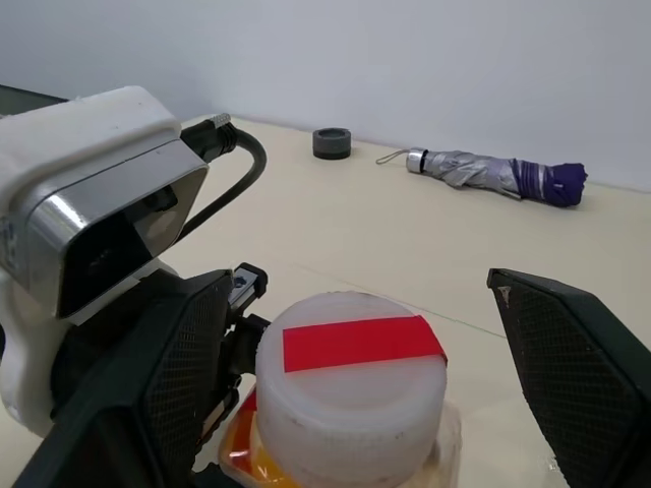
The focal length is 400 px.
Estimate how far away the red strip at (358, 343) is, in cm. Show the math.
Real size ≈ 3.7 cm
Opposite edges: (284, 348), (436, 338)
Size in the image = √((436 - 284)² + (348 - 338)²) = 152 px
Distance from the camera = focal length × real size / size in the image = 400 × 3.7 / 152 = 9.7 cm
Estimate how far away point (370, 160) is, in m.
0.625
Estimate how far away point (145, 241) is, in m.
0.107
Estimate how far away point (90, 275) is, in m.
0.096
